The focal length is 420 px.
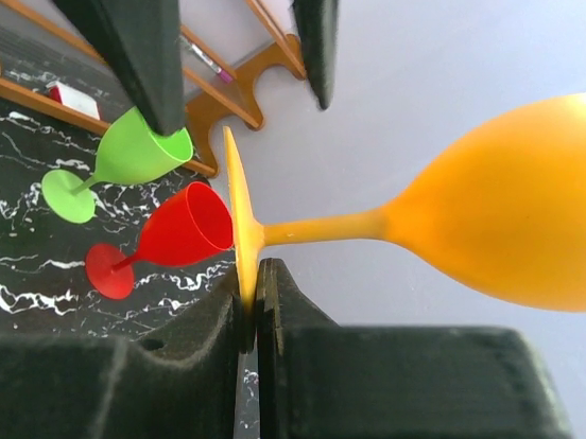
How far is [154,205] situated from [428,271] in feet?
1.608

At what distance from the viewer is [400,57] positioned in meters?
0.789

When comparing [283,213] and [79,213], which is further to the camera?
[283,213]

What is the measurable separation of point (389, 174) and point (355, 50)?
255 millimetres

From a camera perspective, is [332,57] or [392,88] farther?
[392,88]

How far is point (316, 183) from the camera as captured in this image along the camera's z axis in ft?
2.730

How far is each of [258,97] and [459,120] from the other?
400 millimetres

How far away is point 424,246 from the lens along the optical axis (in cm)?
14.3

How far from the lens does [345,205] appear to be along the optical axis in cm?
81.2

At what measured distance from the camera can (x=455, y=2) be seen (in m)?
0.757

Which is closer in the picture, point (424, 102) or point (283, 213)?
point (424, 102)

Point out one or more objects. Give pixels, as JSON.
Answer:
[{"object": "upright orange wine glass", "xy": [512, 225]}]

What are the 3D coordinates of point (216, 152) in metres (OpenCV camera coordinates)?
(-0.168, -0.147, 0.906)

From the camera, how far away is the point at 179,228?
430 mm

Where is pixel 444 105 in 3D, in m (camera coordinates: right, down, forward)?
(0.274, -0.207, 0.762)

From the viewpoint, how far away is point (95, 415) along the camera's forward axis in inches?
1.33

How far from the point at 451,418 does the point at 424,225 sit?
0.114 meters

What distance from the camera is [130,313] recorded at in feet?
1.686
